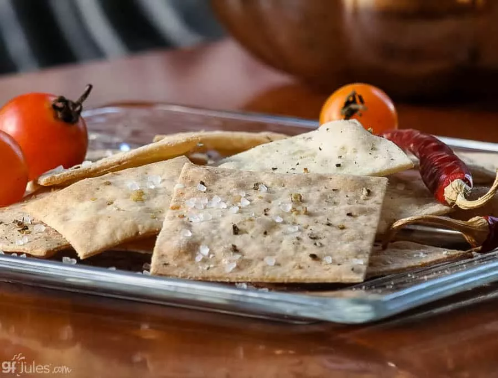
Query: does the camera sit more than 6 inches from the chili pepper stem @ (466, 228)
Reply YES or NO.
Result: YES.
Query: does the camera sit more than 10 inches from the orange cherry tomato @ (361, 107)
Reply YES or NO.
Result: YES.
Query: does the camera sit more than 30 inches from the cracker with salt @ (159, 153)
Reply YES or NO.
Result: NO.
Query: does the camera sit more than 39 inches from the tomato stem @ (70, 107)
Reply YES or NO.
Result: NO.
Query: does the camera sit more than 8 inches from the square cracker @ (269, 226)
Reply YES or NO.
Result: YES.
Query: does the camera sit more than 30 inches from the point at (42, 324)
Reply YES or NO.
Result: NO.
